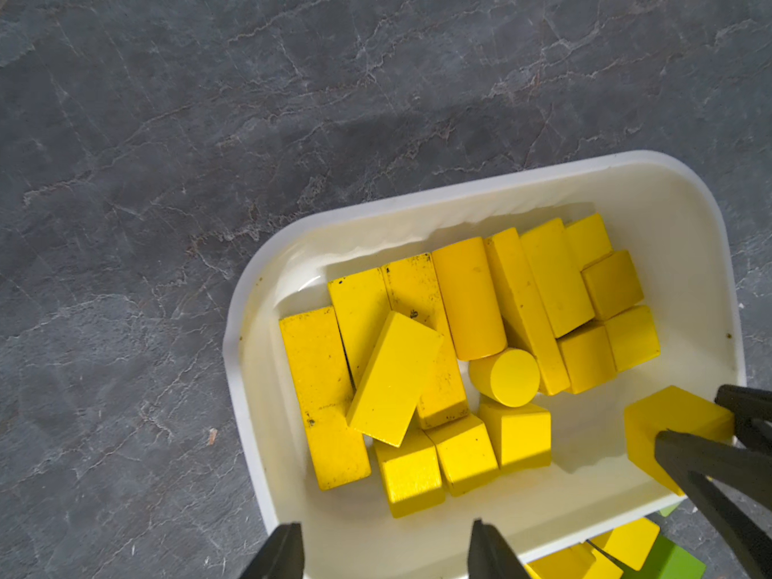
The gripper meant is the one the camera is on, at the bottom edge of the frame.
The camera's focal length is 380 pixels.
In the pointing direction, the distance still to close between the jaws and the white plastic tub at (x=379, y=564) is 5.3 centimetres.
